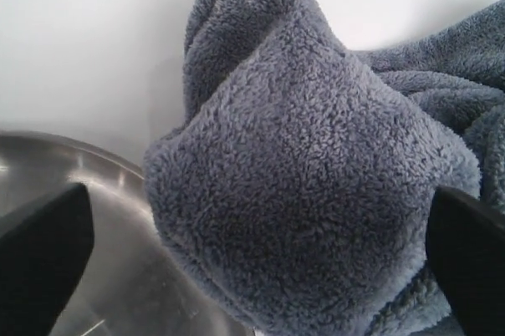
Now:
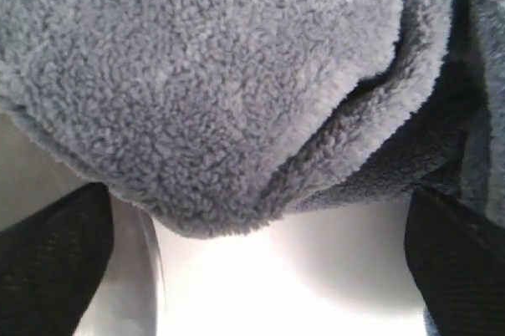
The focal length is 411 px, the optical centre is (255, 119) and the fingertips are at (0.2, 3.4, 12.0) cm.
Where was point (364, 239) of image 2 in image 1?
out of view
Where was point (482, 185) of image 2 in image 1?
out of view
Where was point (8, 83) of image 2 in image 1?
[182, 233]
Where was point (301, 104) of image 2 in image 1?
[399, 260]
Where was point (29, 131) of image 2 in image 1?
[187, 268]
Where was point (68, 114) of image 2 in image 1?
[222, 260]
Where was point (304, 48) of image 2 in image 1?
[401, 214]
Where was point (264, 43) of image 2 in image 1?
[368, 208]
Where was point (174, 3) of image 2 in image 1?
[301, 177]
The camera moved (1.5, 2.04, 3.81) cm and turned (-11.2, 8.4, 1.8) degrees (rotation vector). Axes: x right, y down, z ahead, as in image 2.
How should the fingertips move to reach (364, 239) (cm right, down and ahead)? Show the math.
Match in image 1: out of view, so can't triangulate
Depth by eye: about 21.0 cm
Right of the camera = (x - centre x) * depth / focal length = (364 - 255) * 21.0 / 411 = 5.6 cm
Down from the camera = (y - centre y) * depth / focal length = (239 - 119) * 21.0 / 411 = 6.1 cm
Offset = (right, down, depth) - fingertips = (5.6, 6.1, 21.0) - (0.2, 3.4, 12.0) = (5.4, 2.7, 9.0) cm
Would the fingertips close on that exact spot? no
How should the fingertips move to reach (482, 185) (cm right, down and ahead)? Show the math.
Match in image 1: out of view, so can't triangulate
Depth by eye: about 13.3 cm
Right of the camera = (x - centre x) * depth / focal length = (482 - 255) * 13.3 / 411 = 7.3 cm
Down from the camera = (y - centre y) * depth / focal length = (185 - 119) * 13.3 / 411 = 2.1 cm
Offset = (right, down, depth) - fingertips = (7.3, 2.1, 13.3) - (0.2, 3.4, 12.0) = (7.1, -1.3, 1.3) cm
Would the fingertips close on that exact spot? no
